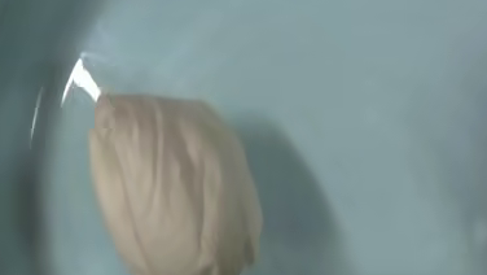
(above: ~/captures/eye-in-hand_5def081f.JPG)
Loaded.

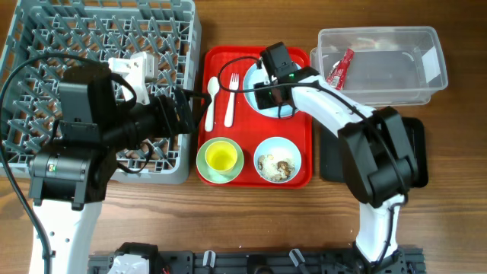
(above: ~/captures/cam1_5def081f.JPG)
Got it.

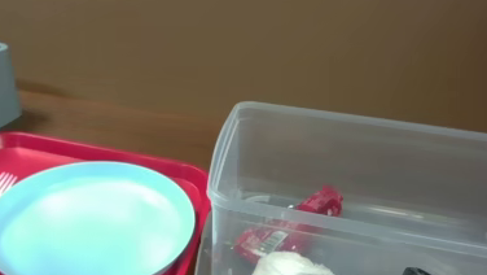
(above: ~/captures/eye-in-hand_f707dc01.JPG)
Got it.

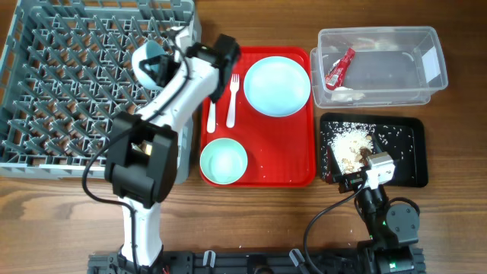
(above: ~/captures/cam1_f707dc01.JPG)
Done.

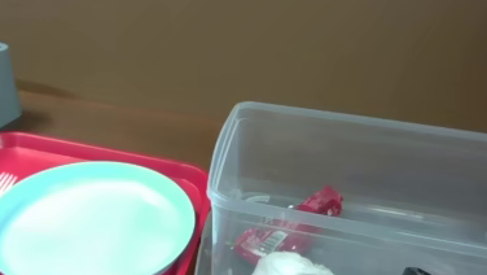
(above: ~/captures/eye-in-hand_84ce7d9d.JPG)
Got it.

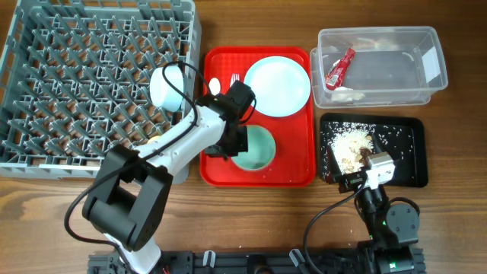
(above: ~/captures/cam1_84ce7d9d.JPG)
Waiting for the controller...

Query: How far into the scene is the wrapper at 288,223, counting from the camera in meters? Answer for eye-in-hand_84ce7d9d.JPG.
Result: around 0.27 meters
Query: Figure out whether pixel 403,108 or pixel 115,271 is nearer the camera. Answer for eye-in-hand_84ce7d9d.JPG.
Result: pixel 115,271
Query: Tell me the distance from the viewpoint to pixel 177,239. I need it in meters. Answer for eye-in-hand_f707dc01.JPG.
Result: around 0.37 meters
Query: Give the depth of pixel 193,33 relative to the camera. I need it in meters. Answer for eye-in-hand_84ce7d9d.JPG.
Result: around 0.59 meters
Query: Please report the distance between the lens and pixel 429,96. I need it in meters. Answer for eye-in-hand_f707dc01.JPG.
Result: around 0.59 meters
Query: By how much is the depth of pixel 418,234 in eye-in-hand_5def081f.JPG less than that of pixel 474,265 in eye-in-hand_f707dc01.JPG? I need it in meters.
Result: 0.16 meters
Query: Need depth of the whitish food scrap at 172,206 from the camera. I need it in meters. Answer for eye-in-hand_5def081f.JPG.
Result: around 0.08 meters
